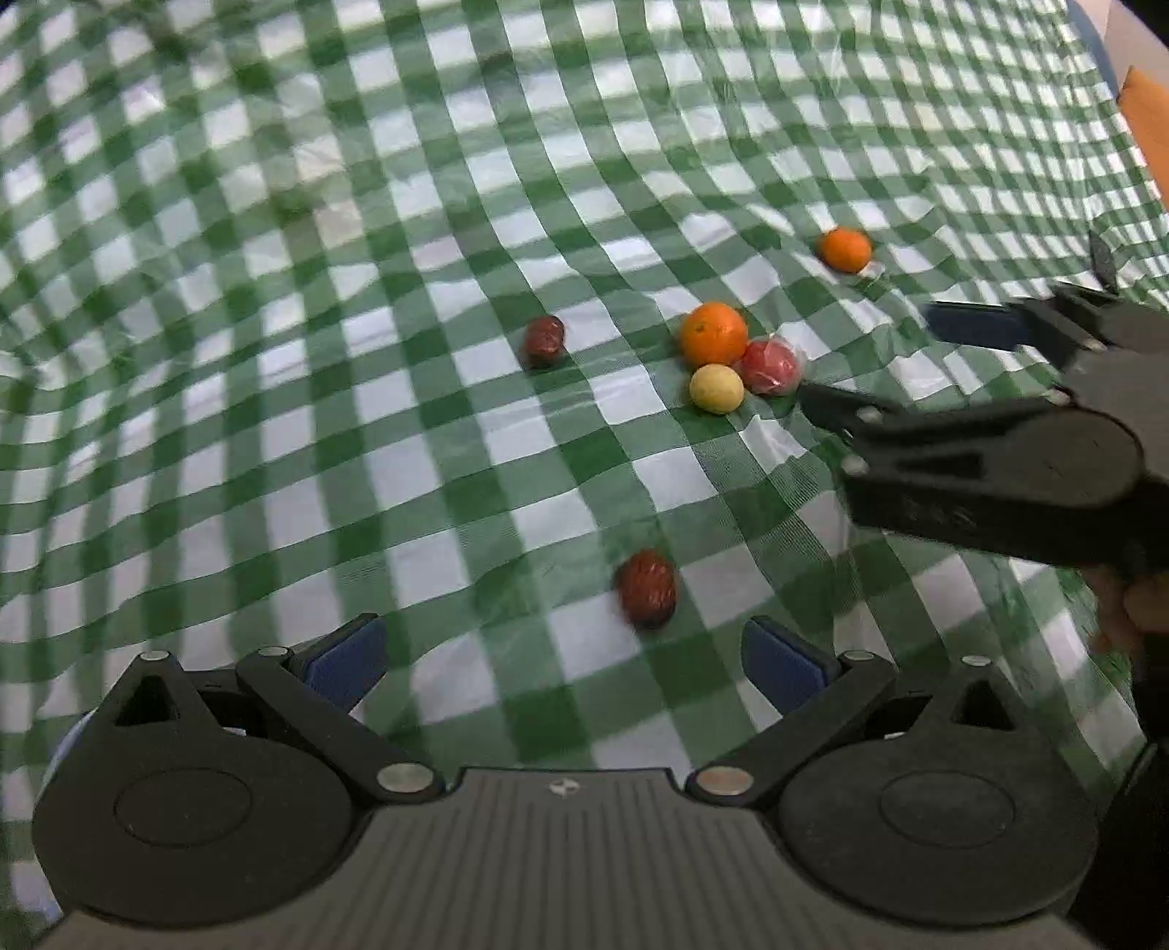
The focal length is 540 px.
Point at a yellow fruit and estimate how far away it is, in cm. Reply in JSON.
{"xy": [716, 389], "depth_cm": 26.6}
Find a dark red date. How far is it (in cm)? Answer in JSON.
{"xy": [647, 589], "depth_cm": 21.1}
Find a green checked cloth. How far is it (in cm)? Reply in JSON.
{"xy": [438, 453], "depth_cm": 27.0}
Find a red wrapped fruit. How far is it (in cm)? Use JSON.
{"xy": [771, 365], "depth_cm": 26.8}
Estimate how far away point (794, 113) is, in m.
0.375
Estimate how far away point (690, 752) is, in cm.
17.7
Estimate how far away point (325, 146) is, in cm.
32.1
